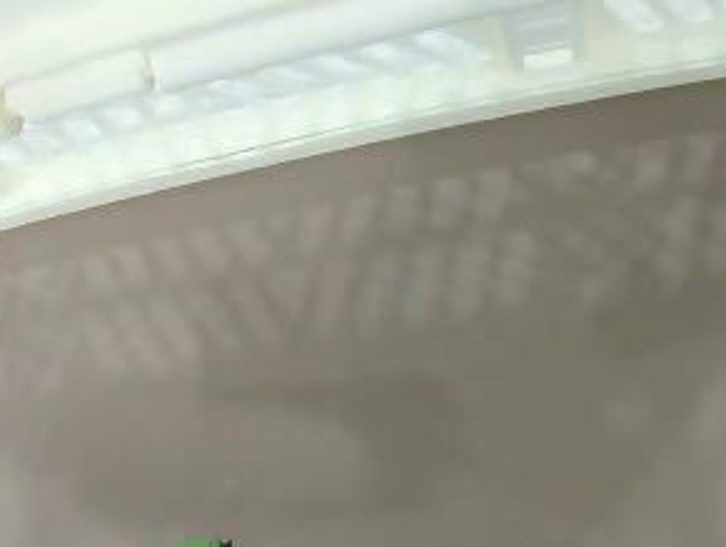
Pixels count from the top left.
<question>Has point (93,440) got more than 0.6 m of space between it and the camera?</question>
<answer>no</answer>
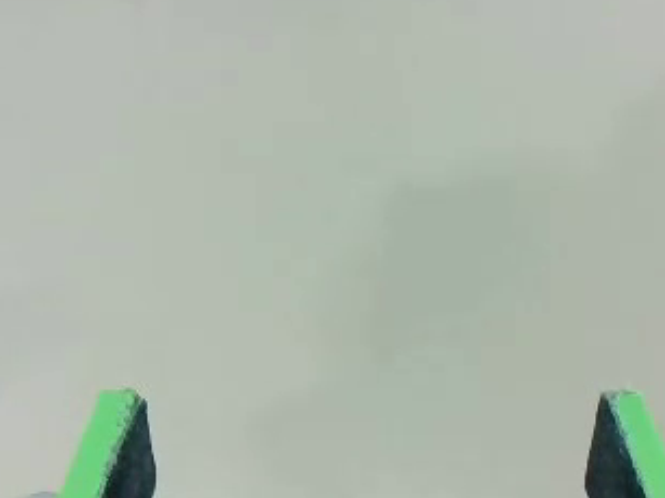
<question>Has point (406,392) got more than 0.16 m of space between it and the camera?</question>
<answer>yes</answer>
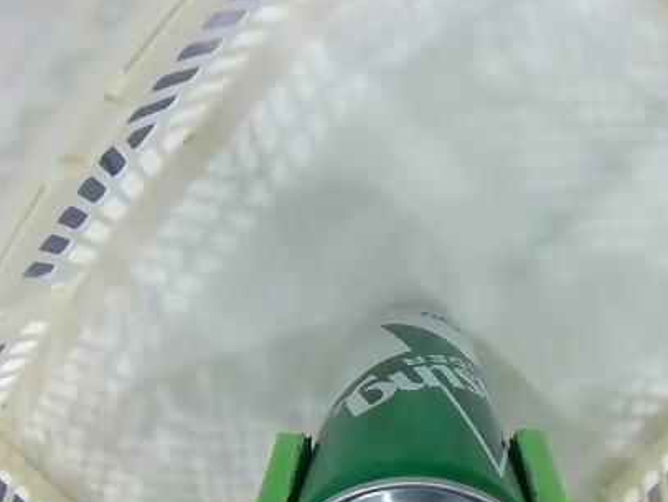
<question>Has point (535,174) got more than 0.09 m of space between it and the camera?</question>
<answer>yes</answer>
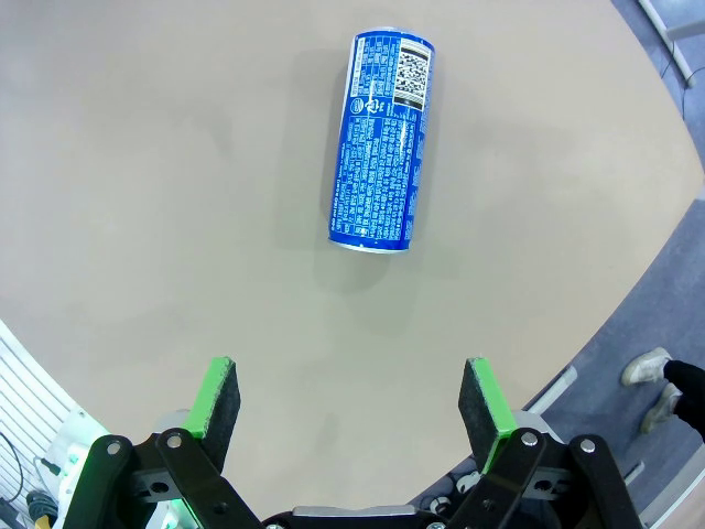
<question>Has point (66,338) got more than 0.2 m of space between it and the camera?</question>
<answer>yes</answer>
